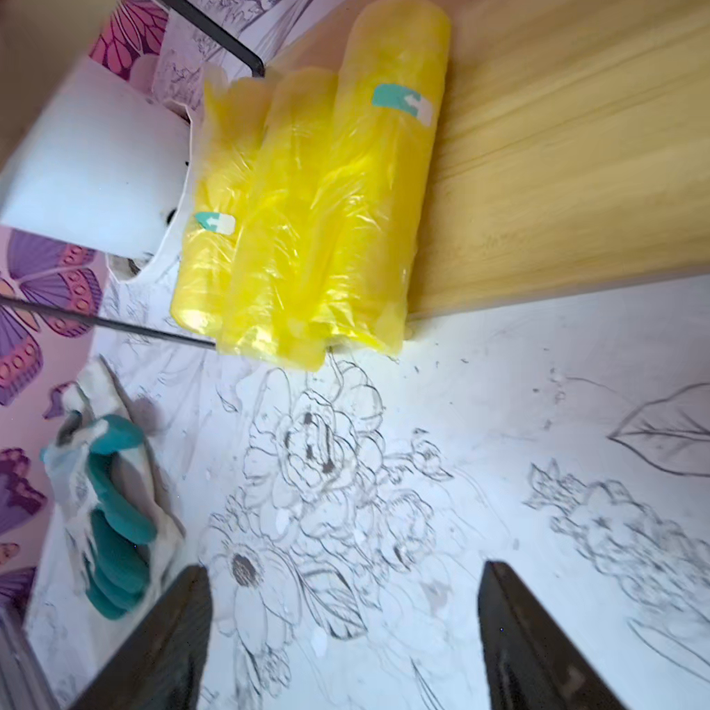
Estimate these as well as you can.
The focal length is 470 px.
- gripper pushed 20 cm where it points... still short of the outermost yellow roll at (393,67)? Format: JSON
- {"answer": false}
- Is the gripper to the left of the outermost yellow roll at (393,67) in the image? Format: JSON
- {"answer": true}
